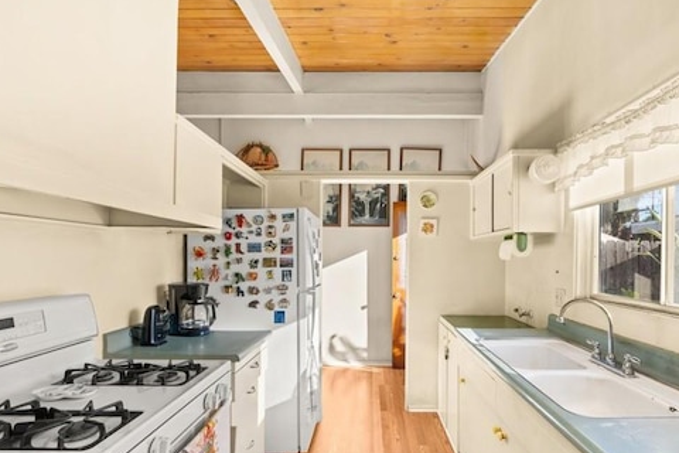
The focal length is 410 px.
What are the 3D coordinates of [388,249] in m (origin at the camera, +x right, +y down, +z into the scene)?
(0.59, 0.28, 4.83)

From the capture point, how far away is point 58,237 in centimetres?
168

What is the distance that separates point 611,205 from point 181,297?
2.31 m

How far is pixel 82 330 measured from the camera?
5.34 feet

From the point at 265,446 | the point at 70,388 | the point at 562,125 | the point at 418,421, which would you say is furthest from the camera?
the point at 418,421

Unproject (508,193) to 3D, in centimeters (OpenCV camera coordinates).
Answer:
(96, -18, 231)

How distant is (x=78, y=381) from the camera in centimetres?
148

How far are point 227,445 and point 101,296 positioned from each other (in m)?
0.90

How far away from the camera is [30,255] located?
1541 mm

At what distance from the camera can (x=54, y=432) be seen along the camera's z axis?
1.04 metres

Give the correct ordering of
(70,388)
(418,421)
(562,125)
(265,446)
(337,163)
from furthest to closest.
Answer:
(337,163) → (418,421) → (265,446) → (562,125) → (70,388)

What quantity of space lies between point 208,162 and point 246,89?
1.50 m

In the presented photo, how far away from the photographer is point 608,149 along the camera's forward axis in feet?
5.31

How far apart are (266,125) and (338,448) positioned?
9.65 ft

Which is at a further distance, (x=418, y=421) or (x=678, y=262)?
(x=418, y=421)

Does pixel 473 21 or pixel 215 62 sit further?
pixel 215 62

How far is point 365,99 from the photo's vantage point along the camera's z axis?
3.40m

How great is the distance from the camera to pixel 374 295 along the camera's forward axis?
4.81 metres

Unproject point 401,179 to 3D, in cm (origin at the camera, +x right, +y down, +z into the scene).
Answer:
(52, -38, 342)

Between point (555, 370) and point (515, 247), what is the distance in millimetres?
849

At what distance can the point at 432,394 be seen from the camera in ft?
11.0

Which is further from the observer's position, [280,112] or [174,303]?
[280,112]

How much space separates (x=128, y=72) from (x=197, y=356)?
119 centimetres
